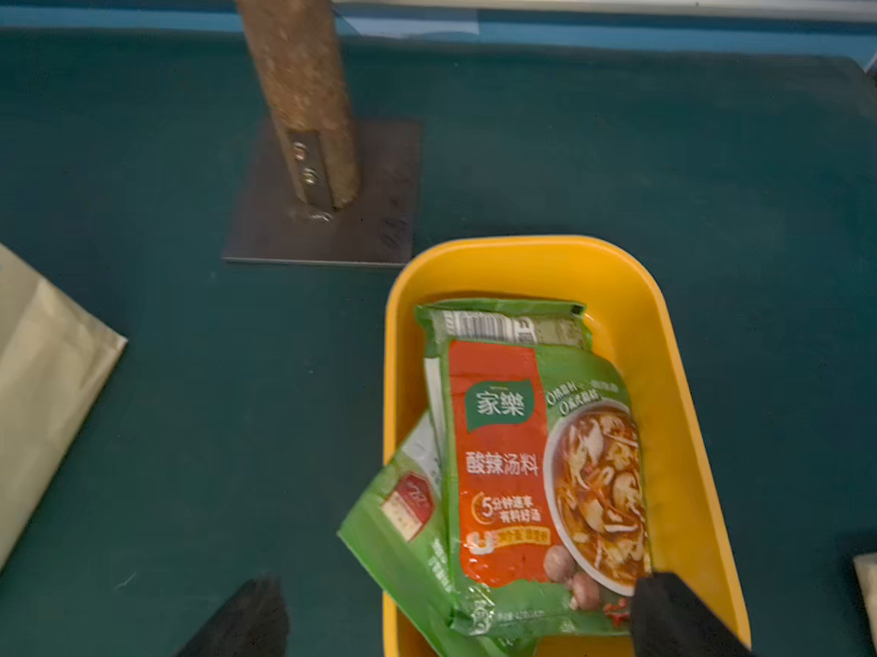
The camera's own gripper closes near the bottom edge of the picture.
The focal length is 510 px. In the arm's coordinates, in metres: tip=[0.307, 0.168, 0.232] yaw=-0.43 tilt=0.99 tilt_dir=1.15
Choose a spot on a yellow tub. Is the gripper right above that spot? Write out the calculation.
Yellow tub: pixel (686, 406)
Where the gripper would land: (452, 627)
Offset right in the picture ≈ 0.125 m
Offset up in the picture ≈ 0.098 m
Picture right, in the arm's axes = (cos(yaw), sin(yaw)) = (cos(-0.43), sin(-0.43)) = (0.909, -0.417)
Picture up, in the arm's axes = (-sin(yaw), cos(yaw)) = (0.417, 0.909)
Move = offset right × picture right + offset up × picture up = 0.125 × (0.909, -0.417) + 0.098 × (0.417, 0.909) = (0.154, 0.037) m
Target = tip + move = (0.307, 0.168) + (0.154, 0.037) = (0.461, 0.205) m
Length of the move = √(0.154² + 0.037²) = 0.158 m
Lined up (within 0.02 m)? 0.158 ≥ 0.02, so no
